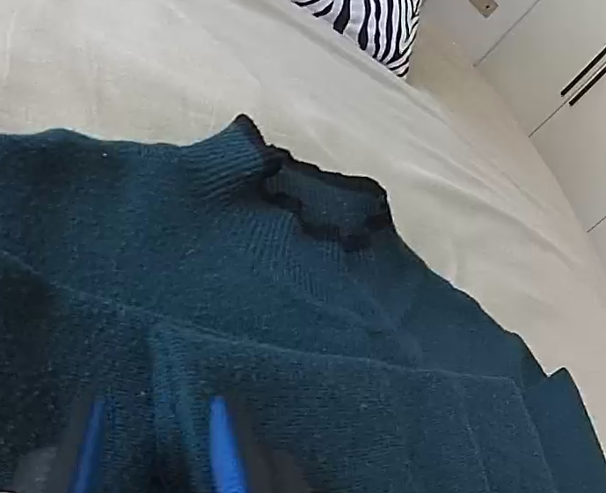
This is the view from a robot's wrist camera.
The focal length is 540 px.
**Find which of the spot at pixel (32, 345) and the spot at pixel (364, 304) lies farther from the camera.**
spot at pixel (364, 304)

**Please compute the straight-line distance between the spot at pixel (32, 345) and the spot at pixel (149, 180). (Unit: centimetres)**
8.5

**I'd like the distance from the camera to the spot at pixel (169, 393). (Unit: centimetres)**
14.0

